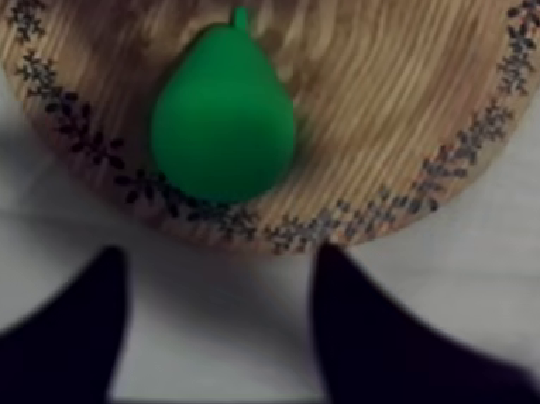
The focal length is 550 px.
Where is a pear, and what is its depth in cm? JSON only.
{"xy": [224, 121], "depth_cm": 22.2}
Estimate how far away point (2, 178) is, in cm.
28.2
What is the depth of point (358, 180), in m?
0.275
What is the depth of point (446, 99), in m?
0.268
